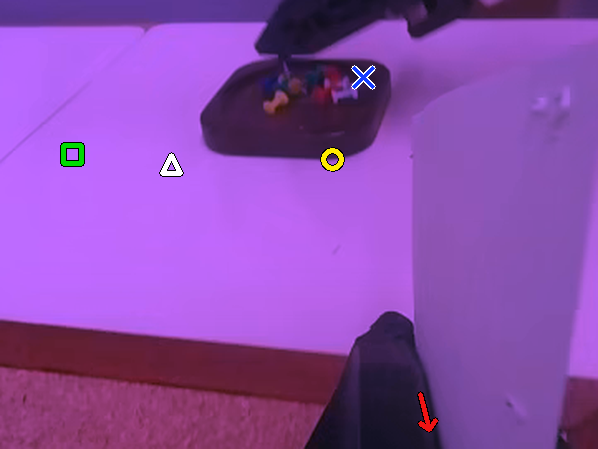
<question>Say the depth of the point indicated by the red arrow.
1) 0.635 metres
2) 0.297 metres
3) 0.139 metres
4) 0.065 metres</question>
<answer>4</answer>
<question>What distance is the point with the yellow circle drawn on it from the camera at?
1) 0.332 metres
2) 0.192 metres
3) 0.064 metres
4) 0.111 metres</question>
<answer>1</answer>
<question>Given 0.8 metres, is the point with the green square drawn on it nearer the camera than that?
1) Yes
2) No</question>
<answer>1</answer>
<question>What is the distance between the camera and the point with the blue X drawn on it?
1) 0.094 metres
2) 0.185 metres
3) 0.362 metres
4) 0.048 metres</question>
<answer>3</answer>
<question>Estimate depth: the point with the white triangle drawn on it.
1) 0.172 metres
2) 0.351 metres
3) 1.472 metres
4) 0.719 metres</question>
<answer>2</answer>
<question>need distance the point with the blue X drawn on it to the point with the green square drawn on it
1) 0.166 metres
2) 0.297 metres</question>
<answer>1</answer>
